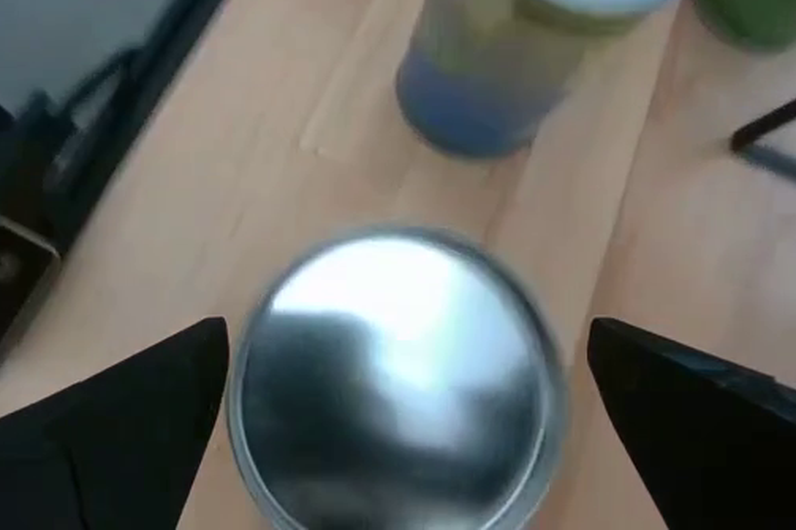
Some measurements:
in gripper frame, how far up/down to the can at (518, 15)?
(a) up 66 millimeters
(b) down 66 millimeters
a
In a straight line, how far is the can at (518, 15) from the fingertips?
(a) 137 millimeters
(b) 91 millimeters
b
